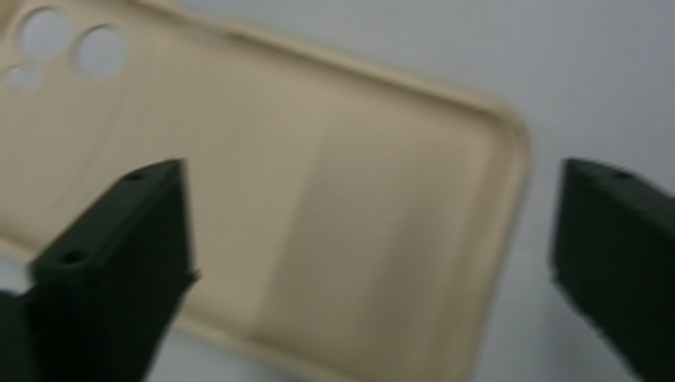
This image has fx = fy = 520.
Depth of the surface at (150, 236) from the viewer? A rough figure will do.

It's roughly 0.08 m from the lens.

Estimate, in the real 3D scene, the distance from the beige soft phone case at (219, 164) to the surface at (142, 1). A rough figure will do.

Around 0.06 m.

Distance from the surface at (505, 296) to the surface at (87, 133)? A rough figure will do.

My estimate is 0.13 m.

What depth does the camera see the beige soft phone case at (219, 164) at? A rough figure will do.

The beige soft phone case at (219, 164) sits about 0.15 m away.

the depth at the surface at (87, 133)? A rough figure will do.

The depth is 0.15 m.

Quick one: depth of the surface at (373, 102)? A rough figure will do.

0.15 m, roughly.

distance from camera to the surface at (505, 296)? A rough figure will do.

Its depth is about 0.13 m.

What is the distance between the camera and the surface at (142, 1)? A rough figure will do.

It's about 0.16 m away.

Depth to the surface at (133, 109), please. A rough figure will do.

The camera is 0.15 m from the surface at (133, 109).

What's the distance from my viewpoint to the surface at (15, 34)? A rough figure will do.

Depth: 0.16 m.

